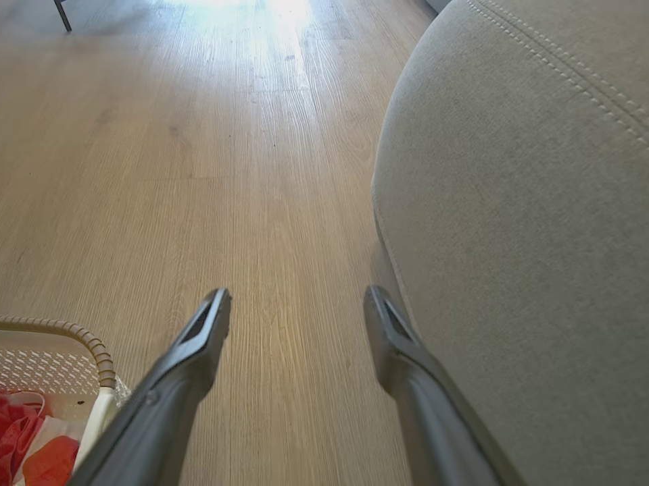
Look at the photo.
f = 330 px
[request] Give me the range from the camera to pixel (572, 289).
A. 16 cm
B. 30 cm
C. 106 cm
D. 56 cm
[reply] A
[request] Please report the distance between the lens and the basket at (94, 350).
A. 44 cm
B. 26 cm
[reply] B
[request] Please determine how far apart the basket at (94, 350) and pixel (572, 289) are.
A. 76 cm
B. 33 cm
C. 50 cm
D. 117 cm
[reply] B
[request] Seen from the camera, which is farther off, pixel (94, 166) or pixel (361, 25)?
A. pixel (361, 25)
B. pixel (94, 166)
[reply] A
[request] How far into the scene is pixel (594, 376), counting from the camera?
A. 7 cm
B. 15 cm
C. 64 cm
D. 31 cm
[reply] B
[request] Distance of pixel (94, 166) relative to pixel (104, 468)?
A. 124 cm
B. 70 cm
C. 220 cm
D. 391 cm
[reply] B
